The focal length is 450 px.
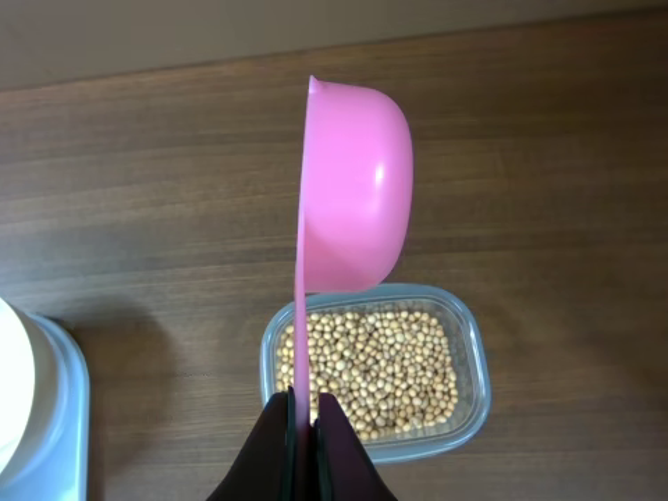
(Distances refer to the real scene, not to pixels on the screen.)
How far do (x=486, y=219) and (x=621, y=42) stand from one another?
0.856 ft

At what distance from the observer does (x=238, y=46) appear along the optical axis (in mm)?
478

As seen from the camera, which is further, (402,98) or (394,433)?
(402,98)

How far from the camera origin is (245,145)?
1.509ft

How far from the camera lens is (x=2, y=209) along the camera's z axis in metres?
0.437

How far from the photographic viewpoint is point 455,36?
0.502 m

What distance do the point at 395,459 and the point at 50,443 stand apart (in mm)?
268

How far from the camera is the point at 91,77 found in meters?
0.485

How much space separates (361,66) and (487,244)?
23.2 cm

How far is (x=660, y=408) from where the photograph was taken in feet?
1.269

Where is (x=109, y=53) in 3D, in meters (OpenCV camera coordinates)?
(-0.237, -0.208, 0.458)

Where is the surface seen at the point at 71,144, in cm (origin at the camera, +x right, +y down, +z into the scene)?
(-27.9, -11.3, 46.0)

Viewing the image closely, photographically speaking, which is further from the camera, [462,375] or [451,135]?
[451,135]

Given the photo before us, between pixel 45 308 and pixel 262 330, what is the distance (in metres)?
0.209

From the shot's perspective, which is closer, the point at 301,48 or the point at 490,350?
the point at 490,350

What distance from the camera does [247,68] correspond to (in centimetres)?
48.9

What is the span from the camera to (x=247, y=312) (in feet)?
1.339

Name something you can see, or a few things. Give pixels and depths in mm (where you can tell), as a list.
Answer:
- pink scoop (354,174): 121 mm
- clear tub (476,380)
